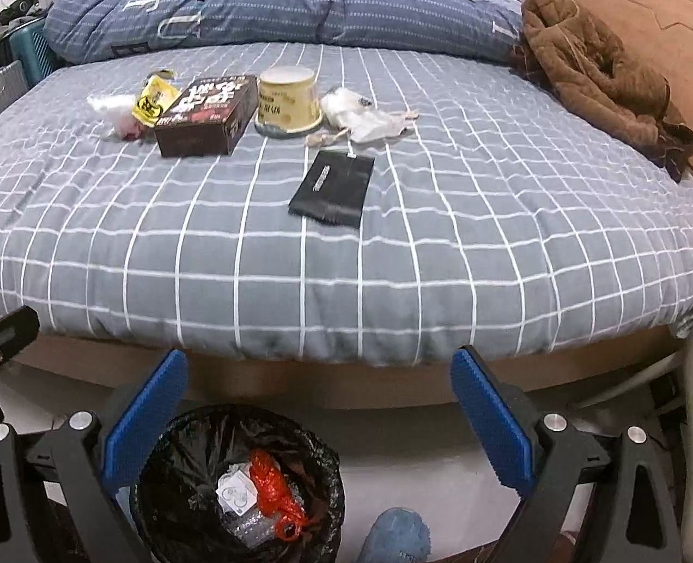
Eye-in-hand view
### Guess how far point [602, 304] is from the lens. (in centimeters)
26.9 centimeters.

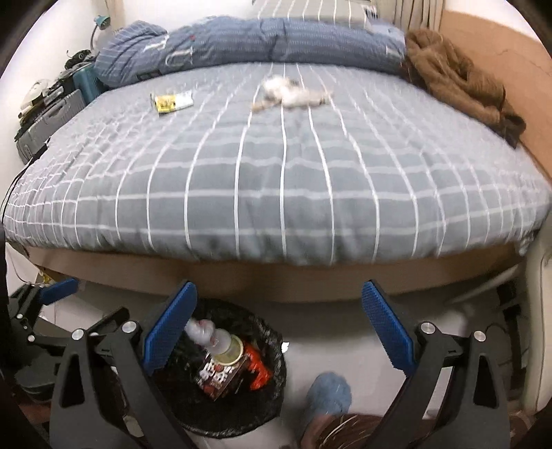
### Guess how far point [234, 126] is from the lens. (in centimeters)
25.8 centimeters.

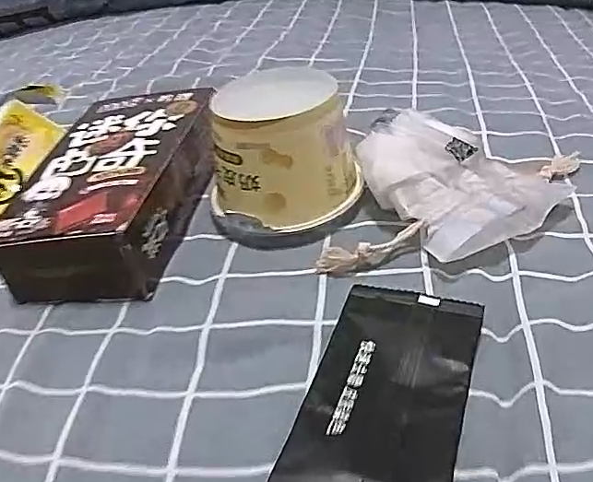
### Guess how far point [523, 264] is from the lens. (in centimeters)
26.7 centimeters.

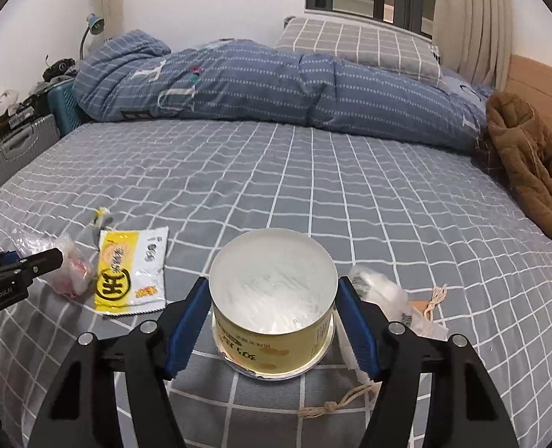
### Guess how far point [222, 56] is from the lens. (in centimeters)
53.3 centimeters.

